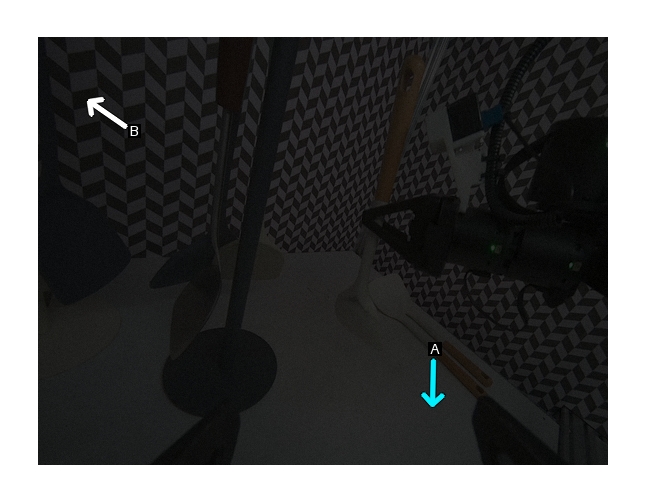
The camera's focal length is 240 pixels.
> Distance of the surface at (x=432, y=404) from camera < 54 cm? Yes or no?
yes
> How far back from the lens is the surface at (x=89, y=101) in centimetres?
38.1 cm
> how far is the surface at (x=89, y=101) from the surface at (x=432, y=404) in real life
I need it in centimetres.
68.8 cm
